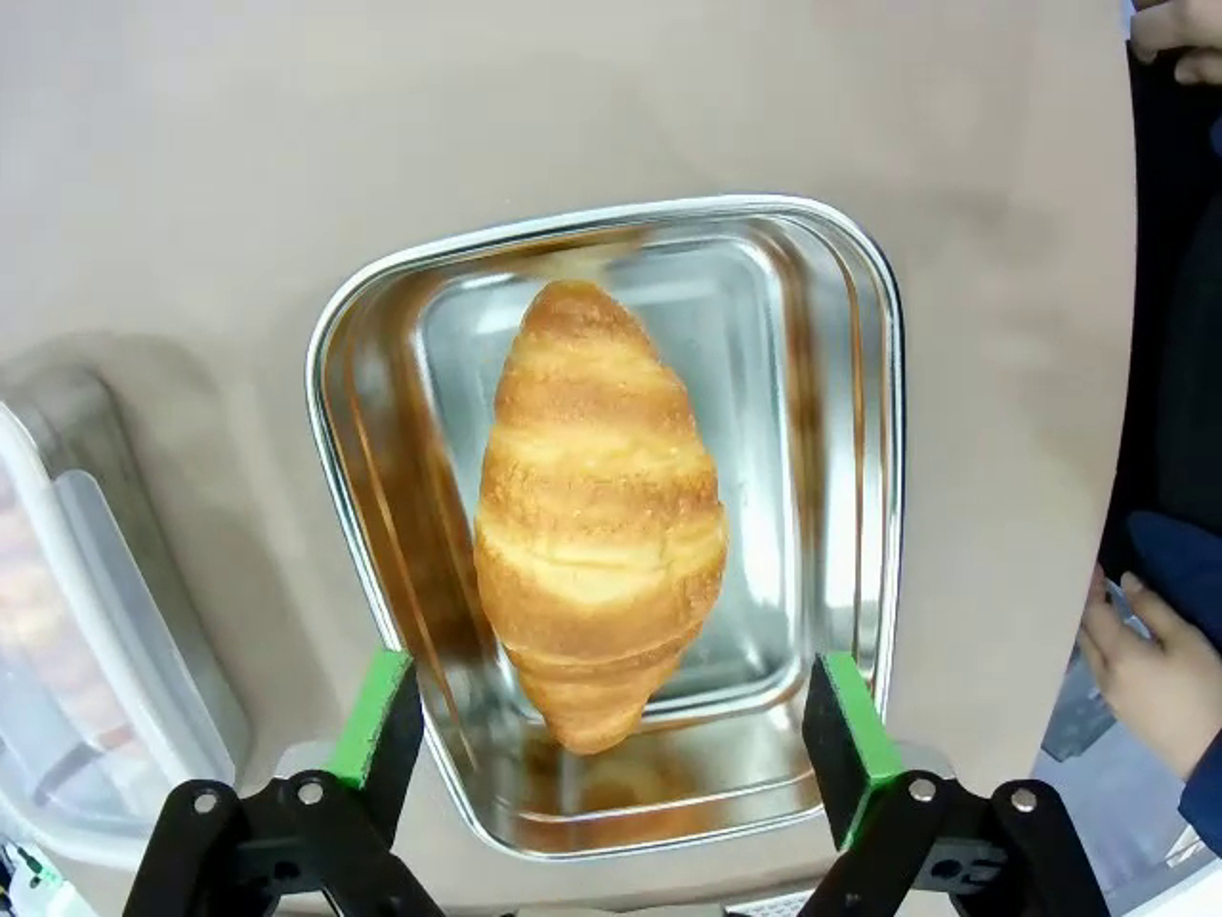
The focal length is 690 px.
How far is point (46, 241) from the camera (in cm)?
16.5
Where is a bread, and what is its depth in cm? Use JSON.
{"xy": [600, 516], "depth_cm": 16.0}
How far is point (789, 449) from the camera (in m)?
0.201
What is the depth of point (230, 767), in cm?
19.7
